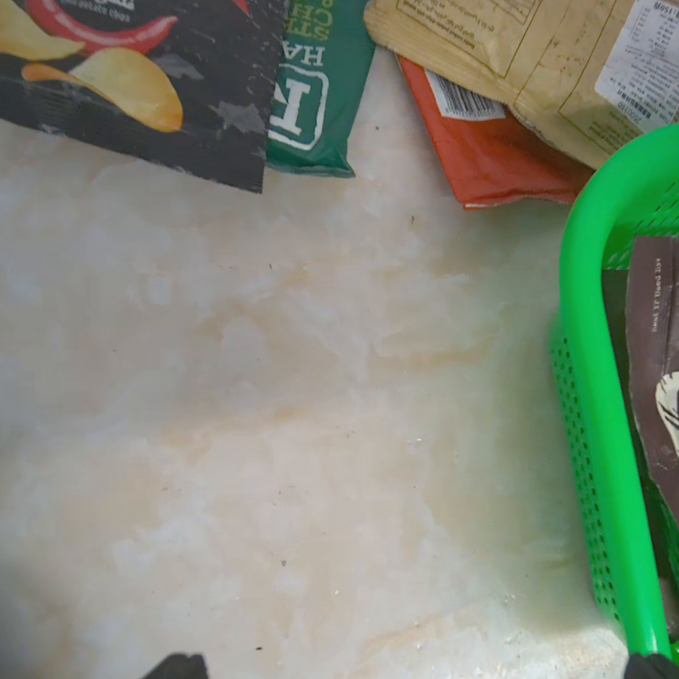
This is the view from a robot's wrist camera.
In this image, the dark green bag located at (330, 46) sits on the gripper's left.
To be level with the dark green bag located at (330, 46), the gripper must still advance 25.1 cm.
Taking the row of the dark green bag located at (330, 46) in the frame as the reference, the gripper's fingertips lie below it.
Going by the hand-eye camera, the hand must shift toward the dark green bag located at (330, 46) up.
